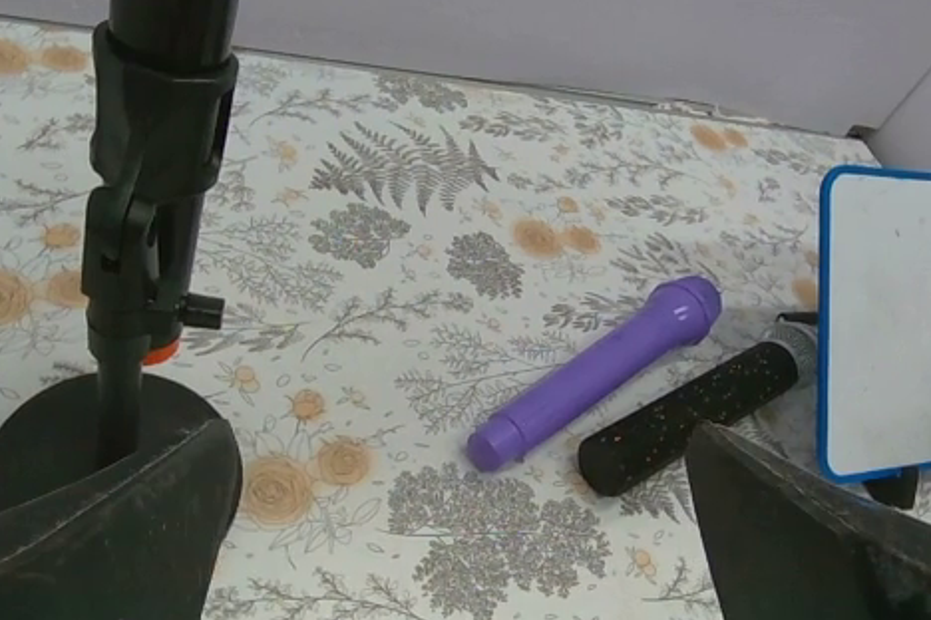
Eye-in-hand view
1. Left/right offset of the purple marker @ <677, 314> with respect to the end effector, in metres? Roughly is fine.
right 0.14 metres
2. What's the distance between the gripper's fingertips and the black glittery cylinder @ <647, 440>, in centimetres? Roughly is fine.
33 centimetres
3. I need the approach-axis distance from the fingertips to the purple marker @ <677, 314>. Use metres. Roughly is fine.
0.28 metres
